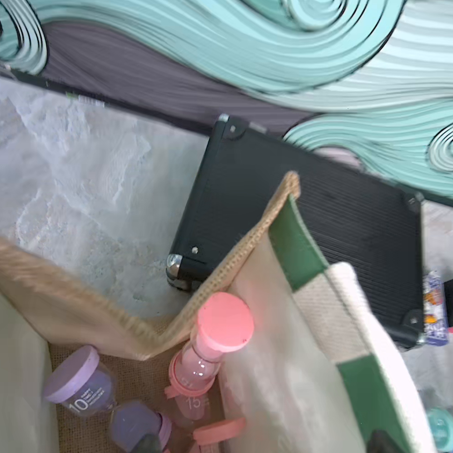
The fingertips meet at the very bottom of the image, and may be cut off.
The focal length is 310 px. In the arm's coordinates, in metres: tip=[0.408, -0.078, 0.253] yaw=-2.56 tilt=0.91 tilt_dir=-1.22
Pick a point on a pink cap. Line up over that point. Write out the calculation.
Pink cap: at (226, 323)
Going straight down, the gripper lands at: (200, 420)
Gap right in the picture ≈ 0.003 m
Gap up in the picture ≈ 0.061 m
Picture right, in the arm's axes = (cos(yaw), sin(yaw)) = (cos(-2.56), sin(-2.56)) = (-0.836, -0.549)
Picture up, in the arm's axes = (-sin(yaw), cos(yaw)) = (0.549, -0.836)
Move = gap right · picture right + gap up · picture up = 0.003 · (-0.836, -0.549) + 0.061 · (0.549, -0.836) = (0.031, -0.053) m
New position = tip + move = (0.408, -0.078) + (0.031, -0.053) = (0.439, -0.131) m
Distance to move = √(0.031² + (-0.053)²) = 0.061 m
Already lined up (within 0.02 m)? 0.061 ≥ 0.02, so no
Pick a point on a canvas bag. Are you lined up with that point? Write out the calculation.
Canvas bag: at (20, 281)
Going straight down, the gripper lands at: (200, 420)
Gap right in the picture ≈ -0.089 m
Gap up in the picture ≈ 0.050 m
Picture right, in the arm's axes = (cos(yaw), sin(yaw)) = (cos(-2.56), sin(-2.56)) = (-0.836, -0.549)
Picture up, in the arm's axes = (-sin(yaw), cos(yaw)) = (0.549, -0.836)
Move = gap right · picture right + gap up · picture up = -0.089 · (-0.836, -0.549) + 0.050 · (0.549, -0.836) = (0.102, 0.007) m
New position = tip + move = (0.408, -0.078) + (0.102, 0.007) = (0.510, -0.071) m
Distance to move = √(0.102² + 0.007²) = 0.102 m
Lined up (within 0.02 m)? 0.102 ≥ 0.02, so no
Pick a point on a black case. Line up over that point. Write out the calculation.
Black case: at (362, 215)
Going straight down, the gripper lands at: (200, 420)
Gap right in the picture ≈ 0.180 m
Gap up in the picture ≈ 0.218 m
Picture right, in the arm's axes = (cos(yaw), sin(yaw)) = (cos(-2.56), sin(-2.56)) = (-0.836, -0.549)
Picture up, in the arm's axes = (-sin(yaw), cos(yaw)) = (0.549, -0.836)
Move = gap right · picture right + gap up · picture up = 0.180 · (-0.836, -0.549) + 0.218 · (0.549, -0.836) = (-0.031, -0.281) m
New position = tip + move = (0.408, -0.078) + (-0.031, -0.281) = (0.377, -0.359) m
Distance to move = √((-0.031)² + (-0.281)²) = 0.283 m
Already lined up (within 0.02 m)? 0.283 ≥ 0.02, so no
